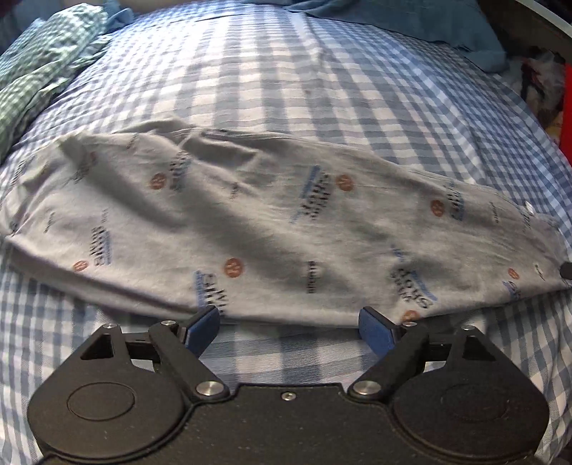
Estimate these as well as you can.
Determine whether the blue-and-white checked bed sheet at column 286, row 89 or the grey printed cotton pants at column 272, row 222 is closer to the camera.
the grey printed cotton pants

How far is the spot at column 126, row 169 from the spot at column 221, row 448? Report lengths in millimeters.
271mm

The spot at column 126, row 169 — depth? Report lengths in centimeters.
23.0cm

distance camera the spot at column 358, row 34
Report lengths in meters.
0.501m

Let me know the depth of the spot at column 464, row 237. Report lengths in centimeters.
23.4cm

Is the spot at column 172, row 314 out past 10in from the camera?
no

